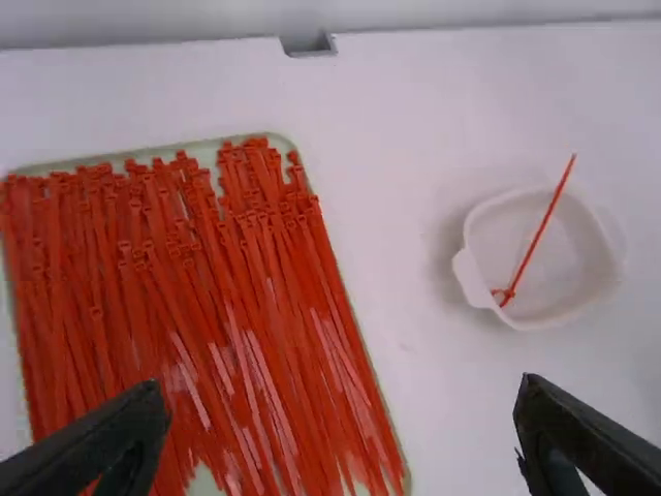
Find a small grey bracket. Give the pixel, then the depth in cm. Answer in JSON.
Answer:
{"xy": [307, 43], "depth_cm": 48.3}

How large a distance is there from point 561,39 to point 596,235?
1.142 feet

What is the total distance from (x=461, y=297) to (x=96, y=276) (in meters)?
0.344

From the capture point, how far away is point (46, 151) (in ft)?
1.164

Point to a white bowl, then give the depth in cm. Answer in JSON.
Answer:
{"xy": [589, 300], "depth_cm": 43.6}

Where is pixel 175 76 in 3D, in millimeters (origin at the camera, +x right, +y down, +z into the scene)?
(-170, -181, 415)

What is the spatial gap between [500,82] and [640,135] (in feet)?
0.801

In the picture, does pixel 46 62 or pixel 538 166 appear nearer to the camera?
pixel 46 62

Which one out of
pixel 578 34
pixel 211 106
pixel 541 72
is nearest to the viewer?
pixel 211 106

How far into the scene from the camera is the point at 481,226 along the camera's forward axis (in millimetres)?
456

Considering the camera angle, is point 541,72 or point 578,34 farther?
point 578,34

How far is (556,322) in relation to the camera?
1.335 feet

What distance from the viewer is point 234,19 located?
447 mm

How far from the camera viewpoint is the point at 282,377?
0.342m

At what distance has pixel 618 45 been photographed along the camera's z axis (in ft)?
2.157

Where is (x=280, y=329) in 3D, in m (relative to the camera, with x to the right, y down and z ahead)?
(-0.052, 0.067, 0.353)

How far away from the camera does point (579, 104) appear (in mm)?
583

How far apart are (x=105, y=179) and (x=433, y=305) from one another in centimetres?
33.2

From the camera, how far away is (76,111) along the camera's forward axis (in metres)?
0.374
